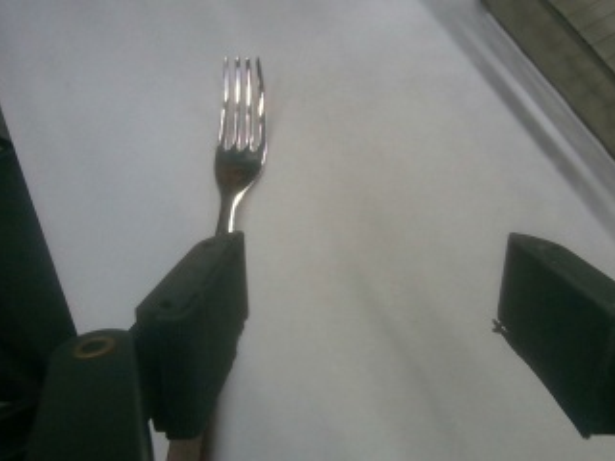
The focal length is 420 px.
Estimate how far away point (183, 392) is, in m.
0.068
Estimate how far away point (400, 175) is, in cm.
19.5
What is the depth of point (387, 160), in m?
0.197
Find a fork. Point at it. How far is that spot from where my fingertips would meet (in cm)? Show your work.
Where the fingertips would meet: pixel (368, 255), depth ≈ 11.2 cm
Fork: pixel (241, 148), depth ≈ 20.1 cm
Forward = object depth − fingertip depth = 20.1 − 11.2 = 8.9 cm
Right of the fingertips ≈ -5.4 cm
Down from the fingertips ≈ -4.6 cm
Total distance = √(forward² + right² + down²) = √(8.9² + (-5.4)² + (-4.6)²) = 11.4 cm
